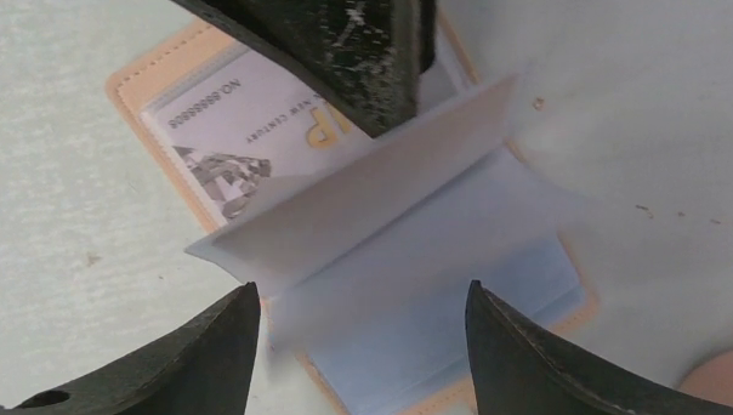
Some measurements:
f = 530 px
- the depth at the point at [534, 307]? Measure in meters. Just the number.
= 0.194
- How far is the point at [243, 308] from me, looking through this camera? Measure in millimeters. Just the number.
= 127
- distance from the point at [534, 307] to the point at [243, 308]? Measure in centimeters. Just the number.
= 11.5
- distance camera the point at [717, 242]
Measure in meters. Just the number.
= 0.200
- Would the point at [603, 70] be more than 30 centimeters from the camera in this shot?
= No
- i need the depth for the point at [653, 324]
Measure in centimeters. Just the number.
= 20.2
